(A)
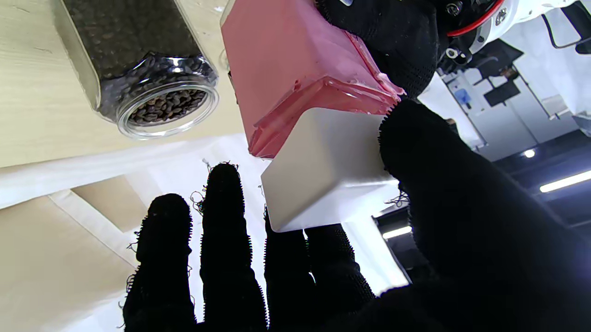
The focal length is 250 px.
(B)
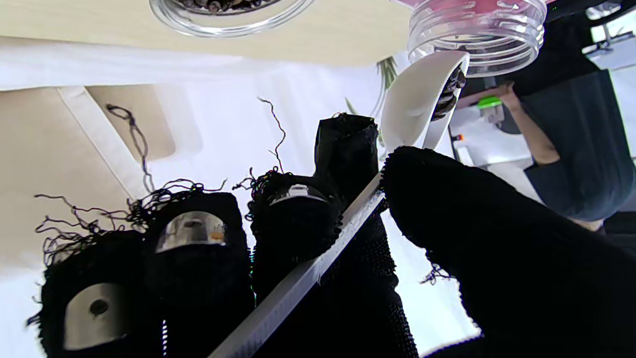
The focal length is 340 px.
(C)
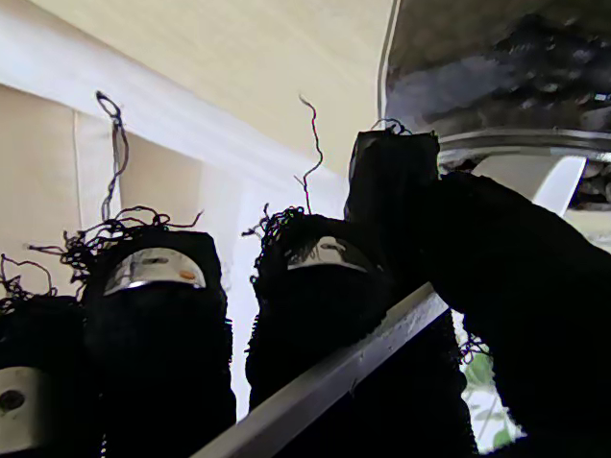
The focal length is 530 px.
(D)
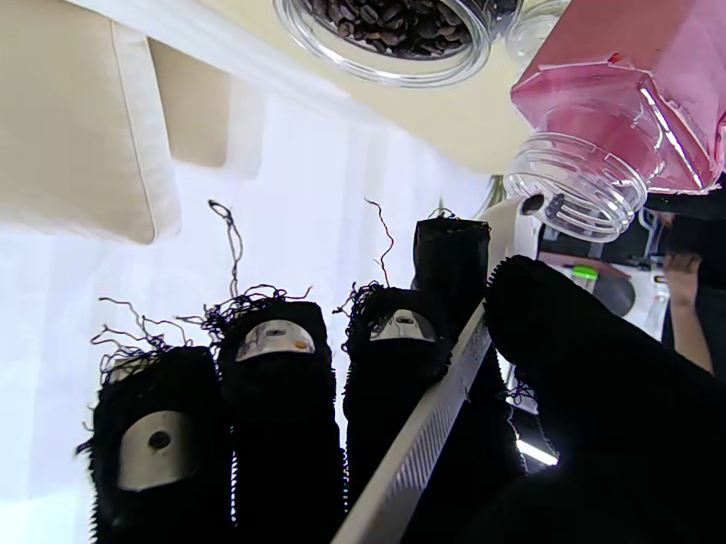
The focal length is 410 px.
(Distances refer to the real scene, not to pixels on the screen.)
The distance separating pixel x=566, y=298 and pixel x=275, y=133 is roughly fifty-two centimetres.
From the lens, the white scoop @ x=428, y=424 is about seven centimetres away.
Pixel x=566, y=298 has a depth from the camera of eight centimetres.
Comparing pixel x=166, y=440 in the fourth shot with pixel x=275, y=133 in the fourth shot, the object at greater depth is pixel x=275, y=133 in the fourth shot.
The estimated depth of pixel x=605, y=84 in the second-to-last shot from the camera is twelve centimetres.
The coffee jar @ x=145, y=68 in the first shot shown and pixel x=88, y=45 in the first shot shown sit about five centimetres from each other.
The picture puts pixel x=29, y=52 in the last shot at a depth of thirty-six centimetres.
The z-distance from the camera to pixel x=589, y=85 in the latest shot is thirteen centimetres.
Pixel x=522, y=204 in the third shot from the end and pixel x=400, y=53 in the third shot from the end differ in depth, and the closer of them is pixel x=522, y=204 in the third shot from the end.
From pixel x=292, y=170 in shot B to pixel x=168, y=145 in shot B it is twenty-four centimetres.
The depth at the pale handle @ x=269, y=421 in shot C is seven centimetres.
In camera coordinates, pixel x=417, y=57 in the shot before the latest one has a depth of fourteen centimetres.
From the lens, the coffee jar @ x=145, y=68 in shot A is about twenty centimetres away.
